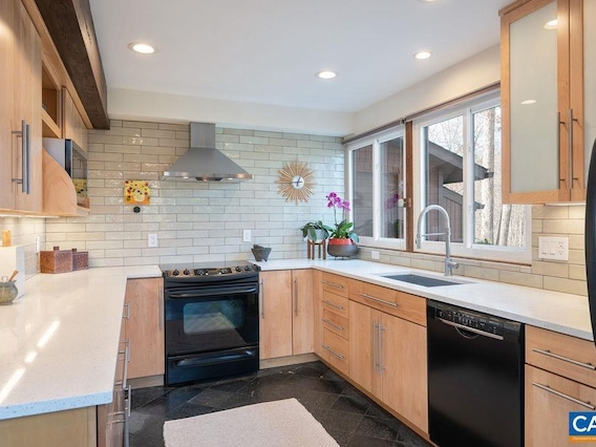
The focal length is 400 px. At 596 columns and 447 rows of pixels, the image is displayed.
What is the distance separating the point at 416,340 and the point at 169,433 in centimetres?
158

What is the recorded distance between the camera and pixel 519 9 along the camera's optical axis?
6.48ft

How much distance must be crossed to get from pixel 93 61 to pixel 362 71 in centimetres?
177

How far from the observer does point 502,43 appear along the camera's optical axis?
6.86ft

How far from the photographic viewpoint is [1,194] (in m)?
1.26

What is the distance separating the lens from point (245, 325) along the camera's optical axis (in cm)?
339

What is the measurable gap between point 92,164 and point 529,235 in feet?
11.1

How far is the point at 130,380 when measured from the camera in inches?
122

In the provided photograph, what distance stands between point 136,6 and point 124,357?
1.72 meters

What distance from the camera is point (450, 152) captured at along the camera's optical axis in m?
3.04

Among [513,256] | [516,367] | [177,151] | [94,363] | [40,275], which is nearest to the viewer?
[94,363]

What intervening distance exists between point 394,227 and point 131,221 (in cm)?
238

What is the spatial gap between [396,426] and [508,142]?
180 centimetres

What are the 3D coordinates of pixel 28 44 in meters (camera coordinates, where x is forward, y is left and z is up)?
(1.57, 1.04, 0.69)

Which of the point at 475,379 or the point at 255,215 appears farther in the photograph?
the point at 255,215

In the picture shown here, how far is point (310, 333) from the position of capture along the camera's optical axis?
3565 millimetres

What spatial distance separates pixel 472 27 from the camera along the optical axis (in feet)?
7.41

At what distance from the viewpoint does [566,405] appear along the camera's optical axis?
4.86 ft

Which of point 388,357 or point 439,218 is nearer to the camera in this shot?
point 388,357

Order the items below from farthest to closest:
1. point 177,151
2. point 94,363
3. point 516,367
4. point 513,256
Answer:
point 177,151, point 513,256, point 516,367, point 94,363

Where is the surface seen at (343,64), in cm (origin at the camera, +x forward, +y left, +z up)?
(282, -32, 112)

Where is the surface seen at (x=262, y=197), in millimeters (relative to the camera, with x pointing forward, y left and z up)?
(4046, 352, 259)
